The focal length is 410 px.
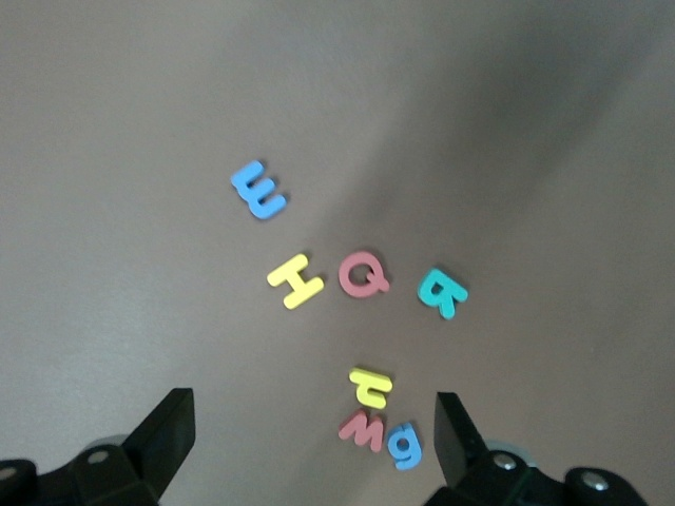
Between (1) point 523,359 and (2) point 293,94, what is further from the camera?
(1) point 523,359

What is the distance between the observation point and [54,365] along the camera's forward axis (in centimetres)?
29.4

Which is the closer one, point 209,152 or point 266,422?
point 209,152

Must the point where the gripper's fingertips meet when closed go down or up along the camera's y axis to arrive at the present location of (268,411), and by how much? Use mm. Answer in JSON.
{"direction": "down", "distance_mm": 56}

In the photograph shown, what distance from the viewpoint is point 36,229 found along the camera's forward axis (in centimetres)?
28.0

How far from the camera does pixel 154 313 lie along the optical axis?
0.295 metres

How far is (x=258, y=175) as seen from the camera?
0.935ft

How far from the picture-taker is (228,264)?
295 millimetres

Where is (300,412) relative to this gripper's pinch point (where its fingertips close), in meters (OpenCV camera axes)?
(-0.021, 0.058, 0.151)

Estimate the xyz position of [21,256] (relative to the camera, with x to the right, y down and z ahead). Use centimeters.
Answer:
(-22.2, 0.0, 28.2)

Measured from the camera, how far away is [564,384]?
0.330 m

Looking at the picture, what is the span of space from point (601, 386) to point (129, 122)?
413mm

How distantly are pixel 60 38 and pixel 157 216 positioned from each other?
129 millimetres

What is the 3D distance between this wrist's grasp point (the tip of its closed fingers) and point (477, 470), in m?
0.077

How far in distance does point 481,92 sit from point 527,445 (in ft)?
0.927

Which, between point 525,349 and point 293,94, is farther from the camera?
point 525,349

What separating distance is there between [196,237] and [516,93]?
25.3 cm

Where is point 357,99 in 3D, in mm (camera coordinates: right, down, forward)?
(11, -111, 286)

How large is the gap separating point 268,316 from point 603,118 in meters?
0.290

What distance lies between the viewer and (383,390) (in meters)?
0.310

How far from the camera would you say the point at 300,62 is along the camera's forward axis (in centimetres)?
28.0

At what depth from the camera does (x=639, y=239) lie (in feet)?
1.042

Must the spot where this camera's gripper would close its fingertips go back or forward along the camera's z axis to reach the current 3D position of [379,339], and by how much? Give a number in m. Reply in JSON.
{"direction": "forward", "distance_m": 0.148}

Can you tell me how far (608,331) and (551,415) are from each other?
0.271ft

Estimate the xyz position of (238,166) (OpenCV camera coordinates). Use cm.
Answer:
(-7.1, -6.4, 28.6)
